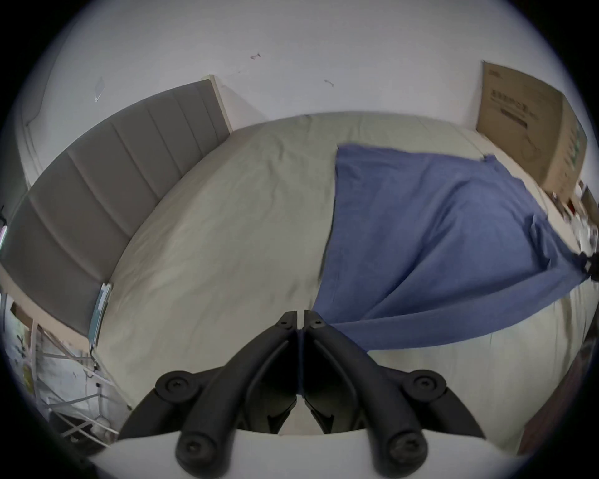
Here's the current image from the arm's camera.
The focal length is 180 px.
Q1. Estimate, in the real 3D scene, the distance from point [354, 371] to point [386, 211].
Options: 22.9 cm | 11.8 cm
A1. 22.9 cm

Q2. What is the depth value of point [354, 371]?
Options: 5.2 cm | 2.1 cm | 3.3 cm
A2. 5.2 cm

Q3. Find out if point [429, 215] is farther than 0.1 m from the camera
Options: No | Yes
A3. Yes

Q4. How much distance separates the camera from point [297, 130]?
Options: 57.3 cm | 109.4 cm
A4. 57.3 cm

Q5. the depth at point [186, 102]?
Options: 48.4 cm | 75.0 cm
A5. 48.4 cm

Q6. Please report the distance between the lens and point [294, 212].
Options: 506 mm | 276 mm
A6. 276 mm

